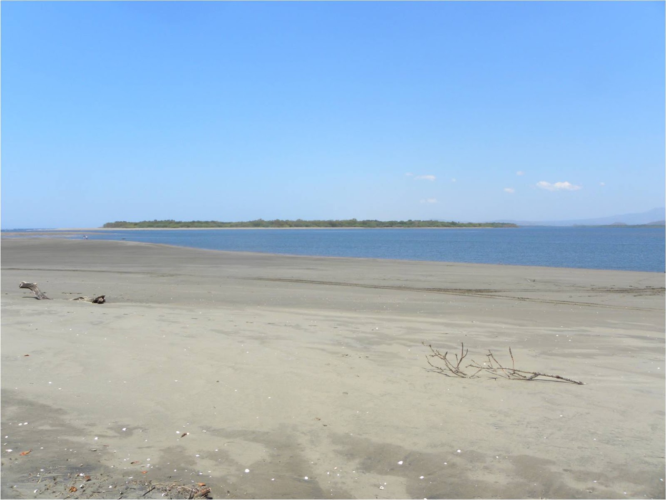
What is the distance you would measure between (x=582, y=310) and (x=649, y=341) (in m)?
4.44

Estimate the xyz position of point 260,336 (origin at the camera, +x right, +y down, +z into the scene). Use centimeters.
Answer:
(-137, 164, 940)

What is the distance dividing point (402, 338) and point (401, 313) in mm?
3538

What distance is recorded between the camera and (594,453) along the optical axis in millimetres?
4938

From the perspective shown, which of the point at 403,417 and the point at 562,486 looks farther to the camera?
the point at 403,417

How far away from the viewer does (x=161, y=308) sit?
12.6m

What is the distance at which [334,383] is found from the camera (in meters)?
6.81

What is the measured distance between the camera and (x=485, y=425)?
5.52 meters

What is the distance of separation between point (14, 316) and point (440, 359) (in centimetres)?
895

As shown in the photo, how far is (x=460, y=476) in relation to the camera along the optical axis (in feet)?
14.8

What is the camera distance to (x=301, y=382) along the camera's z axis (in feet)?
22.4

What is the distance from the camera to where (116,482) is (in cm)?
422

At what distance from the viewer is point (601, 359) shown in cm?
834

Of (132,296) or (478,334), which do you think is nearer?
(478,334)

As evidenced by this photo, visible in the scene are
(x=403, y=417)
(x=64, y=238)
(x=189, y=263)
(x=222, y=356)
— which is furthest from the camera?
(x=64, y=238)

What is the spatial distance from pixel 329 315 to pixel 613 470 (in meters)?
8.25

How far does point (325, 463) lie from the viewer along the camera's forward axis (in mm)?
4715

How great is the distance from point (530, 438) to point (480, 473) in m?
0.99

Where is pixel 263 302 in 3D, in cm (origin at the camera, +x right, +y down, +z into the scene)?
(-208, 156, 1482)

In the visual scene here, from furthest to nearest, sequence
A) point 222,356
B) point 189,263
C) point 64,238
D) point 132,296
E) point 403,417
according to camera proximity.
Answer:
point 64,238, point 189,263, point 132,296, point 222,356, point 403,417

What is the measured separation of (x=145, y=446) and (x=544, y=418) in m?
4.37

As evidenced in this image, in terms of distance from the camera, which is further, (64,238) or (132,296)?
(64,238)

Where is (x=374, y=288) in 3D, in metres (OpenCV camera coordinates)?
(1.64, 1.50, 19.53)
